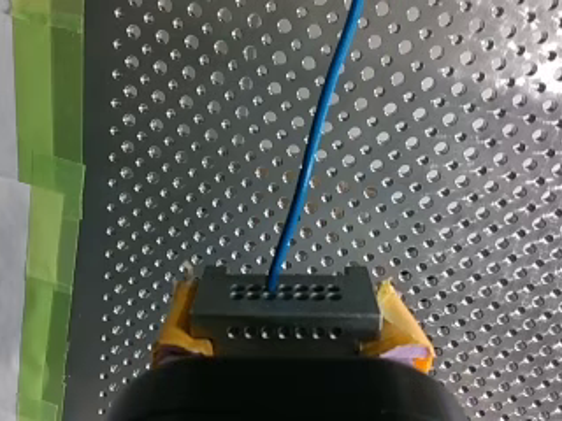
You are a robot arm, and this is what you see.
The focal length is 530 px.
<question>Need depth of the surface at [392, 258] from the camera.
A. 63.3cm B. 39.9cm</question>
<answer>B. 39.9cm</answer>
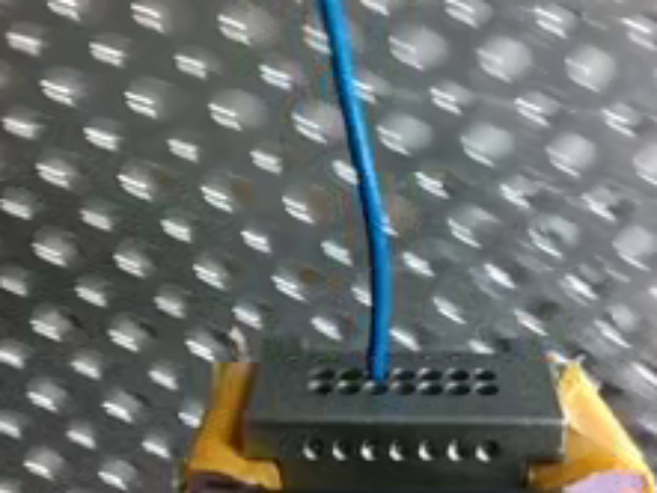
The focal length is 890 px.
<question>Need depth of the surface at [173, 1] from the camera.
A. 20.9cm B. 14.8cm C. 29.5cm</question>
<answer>A. 20.9cm</answer>
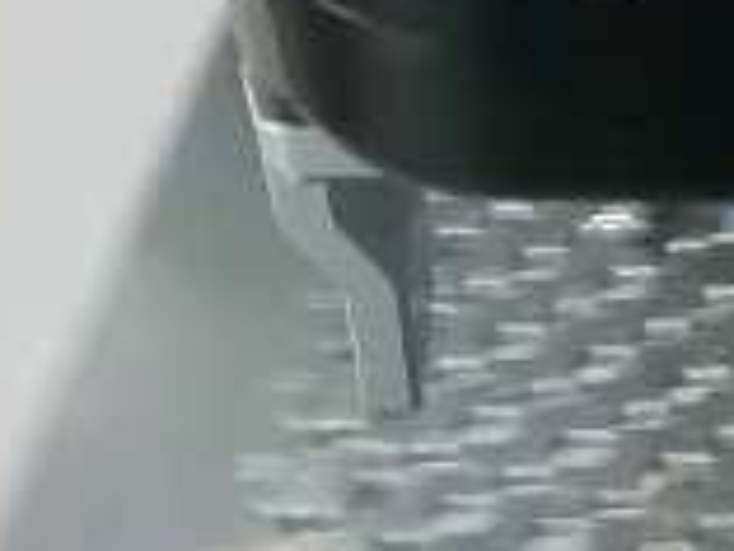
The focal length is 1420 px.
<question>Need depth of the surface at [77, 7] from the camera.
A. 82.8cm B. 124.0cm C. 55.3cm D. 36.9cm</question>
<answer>D. 36.9cm</answer>
